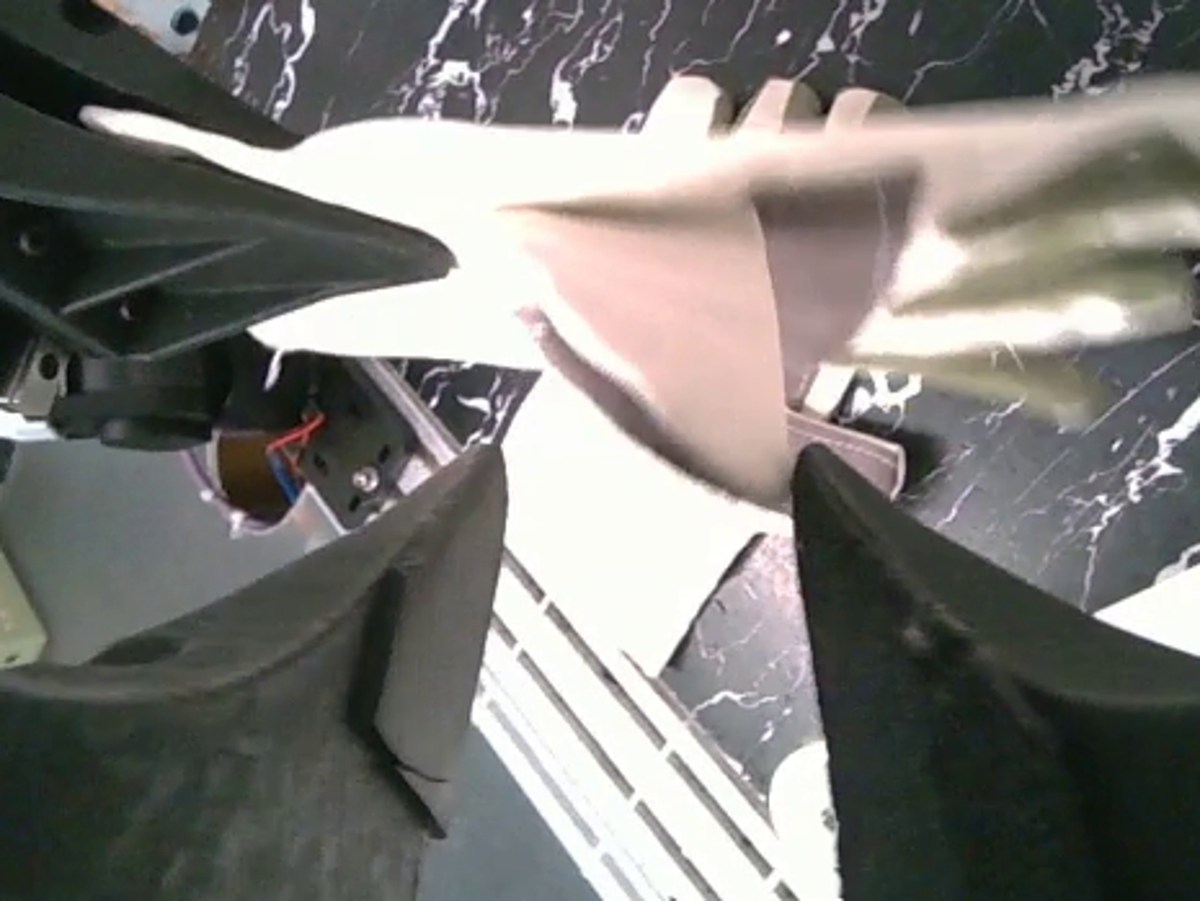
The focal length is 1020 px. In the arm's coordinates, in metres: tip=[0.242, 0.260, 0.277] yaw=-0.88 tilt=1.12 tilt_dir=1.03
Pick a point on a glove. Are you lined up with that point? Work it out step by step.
Glove: at (553, 231)
Where the gripper would land, going straight down: (1068, 476)
Offset right in the picture: about -0.039 m
Offset up in the picture: about 0.045 m
Picture right, in the arm's axes = (cos(yaw), sin(yaw)) = (cos(-0.88), sin(-0.88)) = (0.637, -0.771)
Picture up, in the arm's axes = (-sin(yaw), cos(yaw)) = (0.771, 0.637)
Move = offset right * picture right + offset up * picture up = -0.039 * (0.637, -0.771) + 0.045 * (0.771, 0.637) = (0.010, 0.059) m
Goal = tip + move = (0.242, 0.260) + (0.010, 0.059) = (0.252, 0.319) m
Length of the move = sqrt(0.010^2 + 0.059^2) = 0.060 m
Lined up (within 0.02 m)? 0.060 >= 0.02, so no
